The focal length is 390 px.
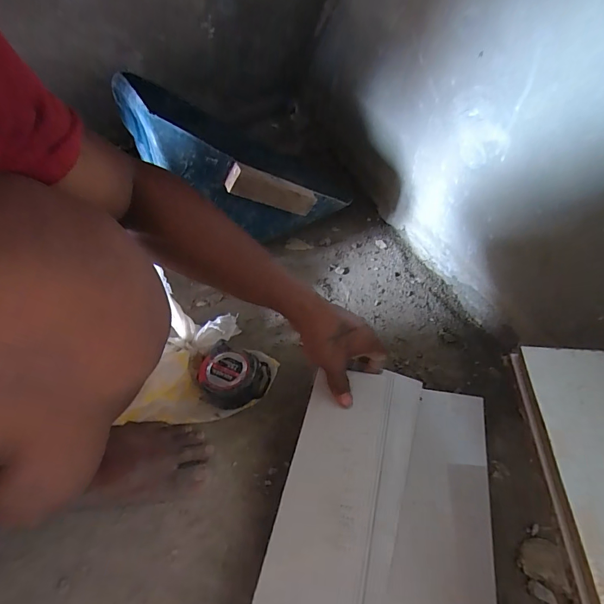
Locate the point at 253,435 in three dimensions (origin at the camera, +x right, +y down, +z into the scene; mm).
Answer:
(-59, 164, 478)

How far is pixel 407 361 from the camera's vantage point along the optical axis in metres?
0.541

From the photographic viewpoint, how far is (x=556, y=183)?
1.286ft

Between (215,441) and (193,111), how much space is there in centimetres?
62.7

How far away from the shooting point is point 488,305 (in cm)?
55.3

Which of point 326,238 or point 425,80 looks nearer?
point 425,80

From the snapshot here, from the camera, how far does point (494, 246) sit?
1.651ft

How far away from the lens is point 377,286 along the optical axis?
648mm

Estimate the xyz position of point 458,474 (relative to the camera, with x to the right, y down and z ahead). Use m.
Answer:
(0.212, 0.234, 0.526)

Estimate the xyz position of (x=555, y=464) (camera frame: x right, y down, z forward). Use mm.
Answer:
(168, 108, 258)

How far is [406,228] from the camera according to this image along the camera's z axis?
70.1 centimetres

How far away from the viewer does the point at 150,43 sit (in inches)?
24.19

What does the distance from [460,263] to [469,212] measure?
8.6 centimetres

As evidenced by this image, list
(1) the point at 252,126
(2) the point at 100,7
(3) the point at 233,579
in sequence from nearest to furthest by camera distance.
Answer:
(3) the point at 233,579 → (2) the point at 100,7 → (1) the point at 252,126

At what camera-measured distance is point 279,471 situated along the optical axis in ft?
1.462

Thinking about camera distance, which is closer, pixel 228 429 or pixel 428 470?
pixel 228 429

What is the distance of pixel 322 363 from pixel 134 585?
0.291 m

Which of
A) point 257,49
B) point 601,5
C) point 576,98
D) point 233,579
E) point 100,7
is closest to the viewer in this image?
point 601,5

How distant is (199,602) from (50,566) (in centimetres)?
16.6

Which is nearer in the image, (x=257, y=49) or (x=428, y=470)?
(x=428, y=470)

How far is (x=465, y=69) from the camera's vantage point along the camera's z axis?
445 millimetres

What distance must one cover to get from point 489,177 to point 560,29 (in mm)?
159

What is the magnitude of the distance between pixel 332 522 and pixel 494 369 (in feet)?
1.000
